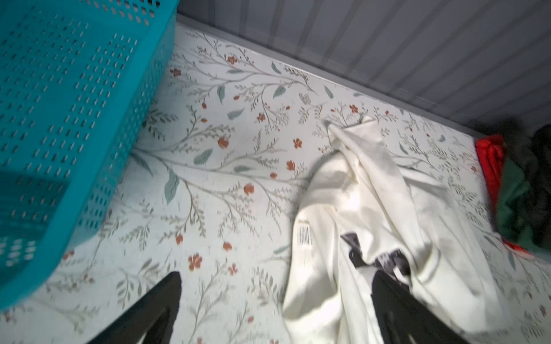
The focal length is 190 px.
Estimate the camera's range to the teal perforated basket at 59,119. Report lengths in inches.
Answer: 9.0in
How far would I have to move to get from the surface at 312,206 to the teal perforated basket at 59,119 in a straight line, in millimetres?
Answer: 328mm
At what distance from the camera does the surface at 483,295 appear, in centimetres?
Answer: 24.0cm
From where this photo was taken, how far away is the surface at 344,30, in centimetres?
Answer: 33.7cm
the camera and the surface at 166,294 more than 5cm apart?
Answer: Yep
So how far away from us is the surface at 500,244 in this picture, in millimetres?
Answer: 370mm
